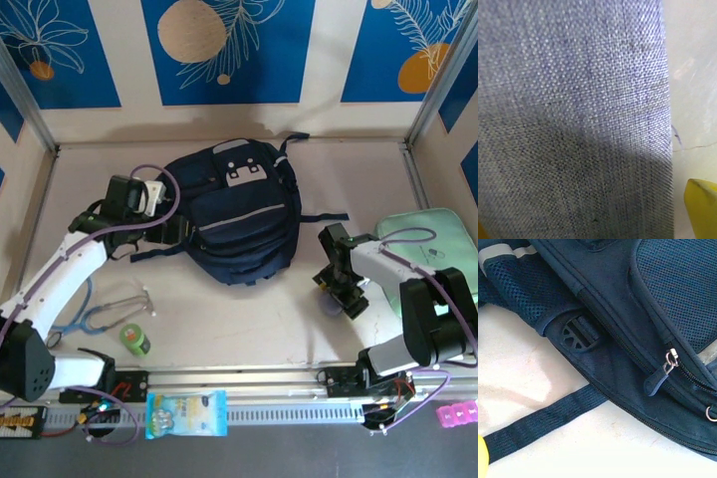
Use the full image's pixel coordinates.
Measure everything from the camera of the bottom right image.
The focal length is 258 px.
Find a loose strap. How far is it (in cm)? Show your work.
Location: (538, 428)
Endpoints: (537, 410), (548, 432)
Size in pixels = √((548 - 537)² + (432 - 410)²) = 25 px
Real size ≈ 2.3 cm
Depth = focal length · real size / size in pixels = 258 · 2.3 / 25 = 23.7 cm
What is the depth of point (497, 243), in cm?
21.7
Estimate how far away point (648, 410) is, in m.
0.206
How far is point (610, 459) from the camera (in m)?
0.249
